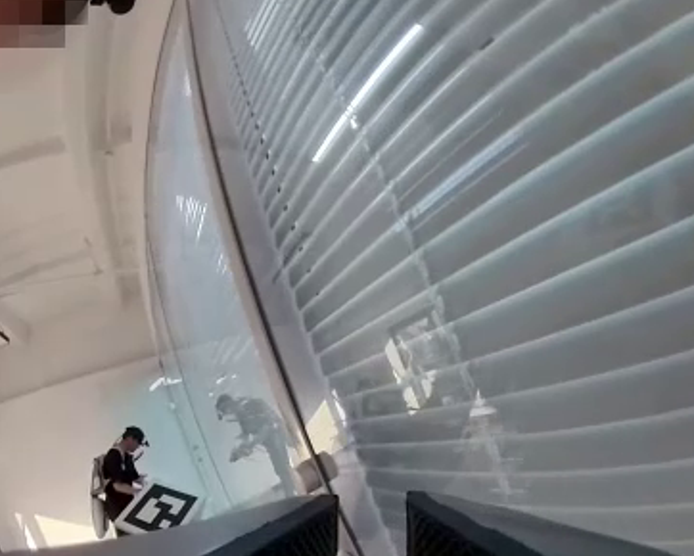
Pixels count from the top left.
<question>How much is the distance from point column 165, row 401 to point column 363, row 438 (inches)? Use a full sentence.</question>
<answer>Going straight from point column 165, row 401 to point column 363, row 438 covers 181.8 in.</answer>
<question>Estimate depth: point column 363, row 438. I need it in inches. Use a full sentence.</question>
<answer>In this image, the depth of point column 363, row 438 is roughly 9.2 in.</answer>
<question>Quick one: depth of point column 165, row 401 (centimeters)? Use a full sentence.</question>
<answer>The camera is separated from point column 165, row 401 by 364.2 cm.</answer>
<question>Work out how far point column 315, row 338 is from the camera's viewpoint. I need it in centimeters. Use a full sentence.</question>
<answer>From where the picture was taken, point column 315, row 338 is about 27.3 cm away.</answer>
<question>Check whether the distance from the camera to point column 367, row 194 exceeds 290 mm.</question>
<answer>nope</answer>
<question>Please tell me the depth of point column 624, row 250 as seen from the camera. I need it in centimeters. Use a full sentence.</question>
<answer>The depth of point column 624, row 250 is 8.6 cm.</answer>
